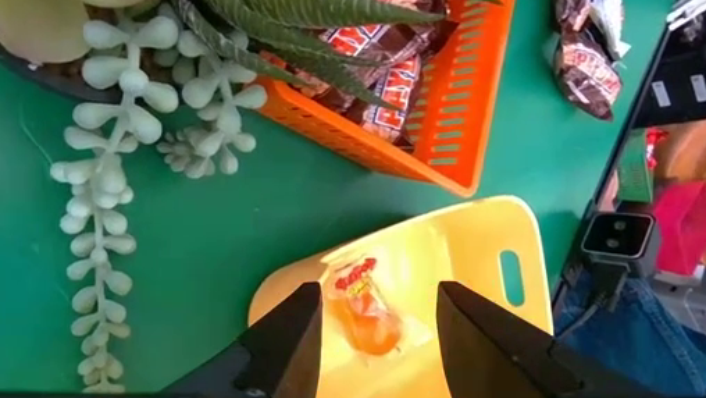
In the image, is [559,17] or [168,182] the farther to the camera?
[559,17]

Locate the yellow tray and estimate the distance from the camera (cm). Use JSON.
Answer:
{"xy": [484, 247], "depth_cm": 26.3}

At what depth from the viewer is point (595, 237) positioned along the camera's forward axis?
1.258ft

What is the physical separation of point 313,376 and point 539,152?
328 millimetres

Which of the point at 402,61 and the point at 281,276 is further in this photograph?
the point at 402,61

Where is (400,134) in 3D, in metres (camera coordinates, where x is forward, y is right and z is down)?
(0.221, 0.022, -0.031)

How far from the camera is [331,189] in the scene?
0.236 m

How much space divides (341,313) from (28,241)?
0.458ft

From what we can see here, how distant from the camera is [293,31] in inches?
4.94

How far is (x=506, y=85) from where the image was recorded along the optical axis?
1.123 feet

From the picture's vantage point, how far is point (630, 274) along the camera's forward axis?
0.364m

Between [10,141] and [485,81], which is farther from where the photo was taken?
[485,81]

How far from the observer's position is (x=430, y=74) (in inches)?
9.98

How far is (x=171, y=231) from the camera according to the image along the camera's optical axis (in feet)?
0.600

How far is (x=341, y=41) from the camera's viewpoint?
7.91 inches

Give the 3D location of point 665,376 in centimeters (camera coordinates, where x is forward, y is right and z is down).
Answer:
(41.0, 27.7, 15.8)

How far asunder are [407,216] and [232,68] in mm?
164
